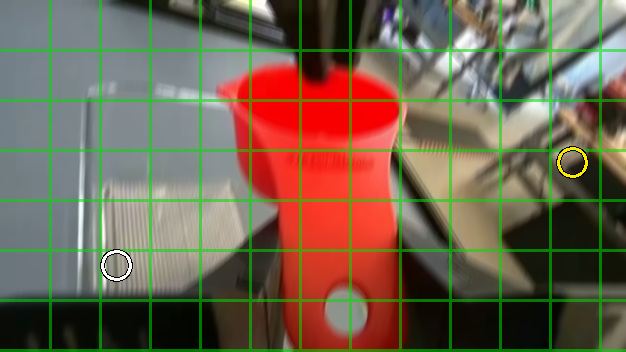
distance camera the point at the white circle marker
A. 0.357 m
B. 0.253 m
B
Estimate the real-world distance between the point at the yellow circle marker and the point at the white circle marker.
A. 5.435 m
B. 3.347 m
B
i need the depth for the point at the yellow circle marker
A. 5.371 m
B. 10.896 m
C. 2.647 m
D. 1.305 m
C
